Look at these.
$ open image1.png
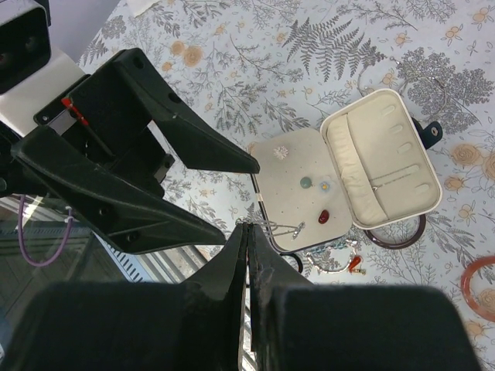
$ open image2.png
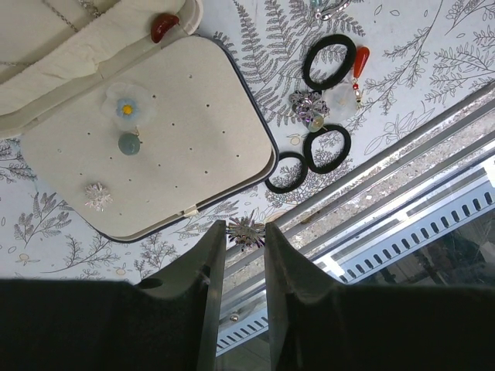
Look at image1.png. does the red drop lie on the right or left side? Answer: right
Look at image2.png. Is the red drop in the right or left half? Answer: right
